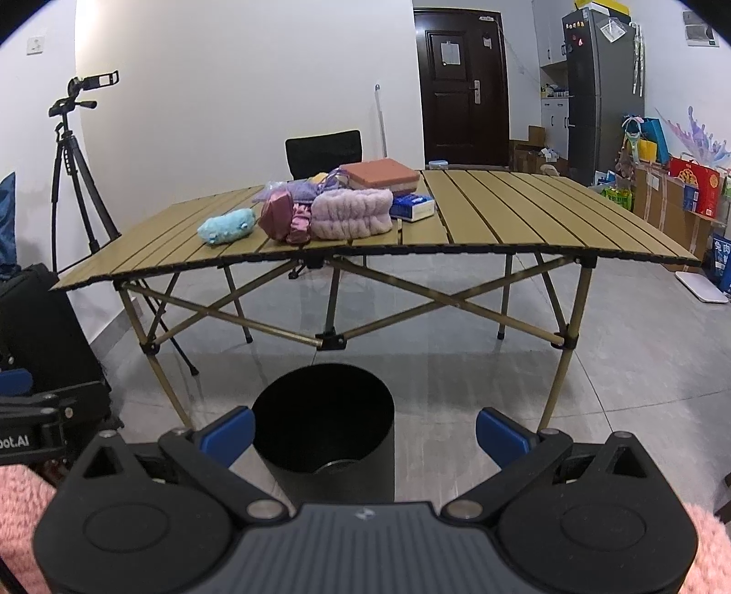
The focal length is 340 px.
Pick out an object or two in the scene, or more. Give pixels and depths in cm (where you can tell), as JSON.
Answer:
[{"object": "tissue pack", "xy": [414, 206], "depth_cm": 42.7}, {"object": "black chair", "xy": [322, 153], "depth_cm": 142.9}, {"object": "fluffy lilac band", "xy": [354, 213]}, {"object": "orange box", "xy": [382, 174], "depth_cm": 43.7}, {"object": "black round bin", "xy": [325, 425], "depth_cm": 62.8}, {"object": "black suitcase", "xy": [37, 329]}]

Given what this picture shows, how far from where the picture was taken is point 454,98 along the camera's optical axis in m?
3.327

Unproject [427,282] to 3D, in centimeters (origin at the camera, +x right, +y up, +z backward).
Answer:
(23.8, 19.0, -133.1)

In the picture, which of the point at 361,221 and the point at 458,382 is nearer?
the point at 361,221

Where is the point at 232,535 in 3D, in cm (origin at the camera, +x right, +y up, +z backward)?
(-2.3, -3.5, -4.7)

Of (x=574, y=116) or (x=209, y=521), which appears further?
(x=574, y=116)

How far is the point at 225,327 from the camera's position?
1198 mm

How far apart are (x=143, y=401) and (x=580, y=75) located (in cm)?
359.1

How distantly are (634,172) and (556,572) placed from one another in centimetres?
291.4

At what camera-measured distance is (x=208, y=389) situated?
3.044 ft

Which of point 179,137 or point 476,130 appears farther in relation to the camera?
point 476,130

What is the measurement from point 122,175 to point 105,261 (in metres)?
2.236

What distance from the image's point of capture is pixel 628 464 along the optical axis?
0.067m

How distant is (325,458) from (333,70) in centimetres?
198.2

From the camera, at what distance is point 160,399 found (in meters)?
0.902

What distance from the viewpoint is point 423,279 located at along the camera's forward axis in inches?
53.31

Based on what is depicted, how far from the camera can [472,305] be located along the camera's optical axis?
1.564ft

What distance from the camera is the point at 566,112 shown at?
2.632 metres
